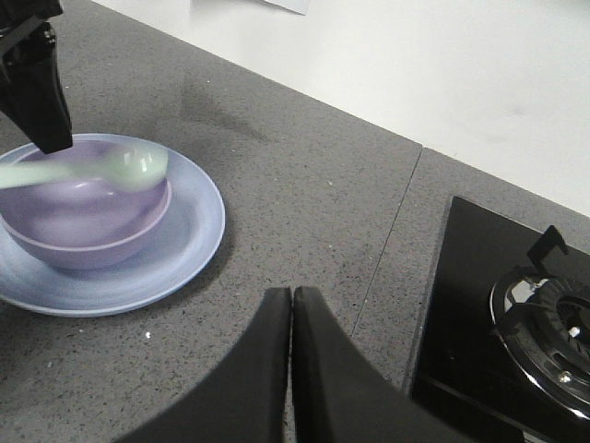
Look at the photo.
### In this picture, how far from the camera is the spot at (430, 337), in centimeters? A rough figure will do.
Somewhere near 42 centimeters.

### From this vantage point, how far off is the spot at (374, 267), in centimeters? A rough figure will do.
It's roughly 47 centimeters from the lens.

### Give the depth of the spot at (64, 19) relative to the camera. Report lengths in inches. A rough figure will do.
Maybe 28 inches.

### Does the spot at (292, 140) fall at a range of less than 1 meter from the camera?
yes

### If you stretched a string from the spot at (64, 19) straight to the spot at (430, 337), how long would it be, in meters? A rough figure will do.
Straight line: 0.69 meters.

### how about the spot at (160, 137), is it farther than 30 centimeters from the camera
yes

